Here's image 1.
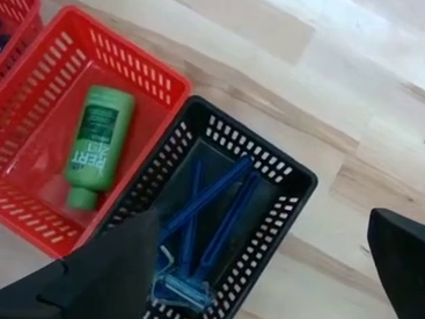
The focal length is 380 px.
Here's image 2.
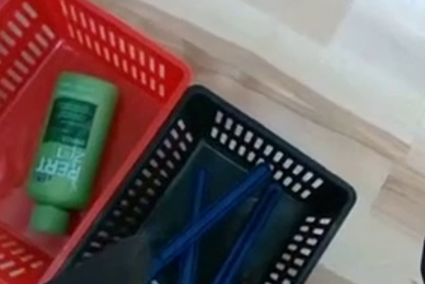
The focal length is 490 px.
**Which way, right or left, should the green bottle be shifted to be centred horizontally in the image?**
Right.

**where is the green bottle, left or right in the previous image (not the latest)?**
Left.

